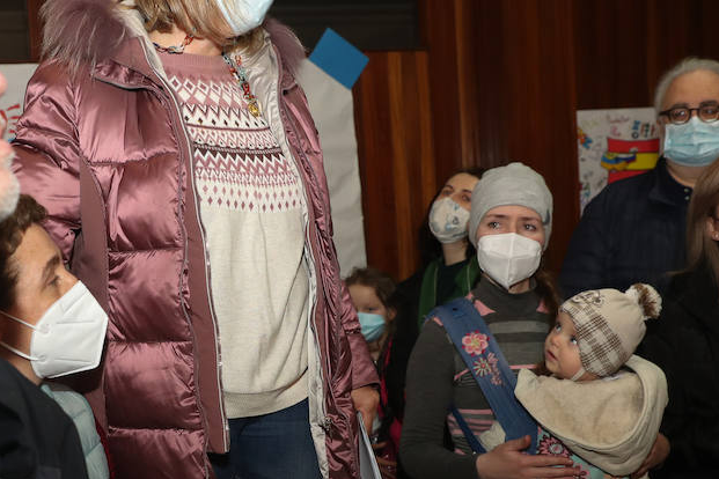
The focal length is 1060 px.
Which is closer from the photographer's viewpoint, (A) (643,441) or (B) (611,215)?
(A) (643,441)

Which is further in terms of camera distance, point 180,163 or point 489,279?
point 489,279

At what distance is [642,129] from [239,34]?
4043mm

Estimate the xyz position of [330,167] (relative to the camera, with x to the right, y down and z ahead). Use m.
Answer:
(-0.15, -0.35, 5.22)

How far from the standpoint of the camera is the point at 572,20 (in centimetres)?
555

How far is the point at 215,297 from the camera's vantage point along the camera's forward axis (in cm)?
205

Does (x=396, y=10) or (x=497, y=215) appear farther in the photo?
(x=396, y=10)

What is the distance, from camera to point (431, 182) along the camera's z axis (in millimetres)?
5450

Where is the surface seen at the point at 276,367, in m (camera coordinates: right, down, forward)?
(-0.17, 0.25, 2.11)

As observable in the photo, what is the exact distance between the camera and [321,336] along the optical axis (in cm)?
219

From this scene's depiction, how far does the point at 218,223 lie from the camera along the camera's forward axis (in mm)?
2066

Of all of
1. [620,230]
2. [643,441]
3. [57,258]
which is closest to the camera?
[57,258]

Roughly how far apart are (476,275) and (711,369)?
3.84ft

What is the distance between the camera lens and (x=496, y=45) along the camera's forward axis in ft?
17.9

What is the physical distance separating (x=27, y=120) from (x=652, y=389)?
1.49m

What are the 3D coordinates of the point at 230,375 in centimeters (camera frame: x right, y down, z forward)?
(-25, 27, 207)

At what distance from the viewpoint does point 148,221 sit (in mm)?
1981

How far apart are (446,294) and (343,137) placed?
158 centimetres

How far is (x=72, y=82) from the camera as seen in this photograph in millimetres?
2019

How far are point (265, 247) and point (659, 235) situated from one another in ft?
4.80

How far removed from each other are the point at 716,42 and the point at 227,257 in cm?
470

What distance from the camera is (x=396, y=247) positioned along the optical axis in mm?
5378

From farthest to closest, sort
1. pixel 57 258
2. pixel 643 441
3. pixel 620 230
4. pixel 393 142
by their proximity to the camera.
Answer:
pixel 393 142 > pixel 620 230 > pixel 643 441 > pixel 57 258
